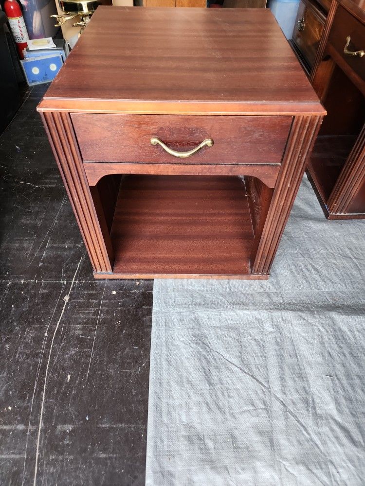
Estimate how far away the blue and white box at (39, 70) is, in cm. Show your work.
Endpoints: (23, 71), (63, 63)
Physical span: about 19.9 cm
Span in pixels = sqrt((63 - 23)^2 + (71 - 63)^2) = 41 px
Focal length: about 360 px
Depth = focal length * physical span / span in pixels = 360 * 19.9 / 41 = 174.7 cm
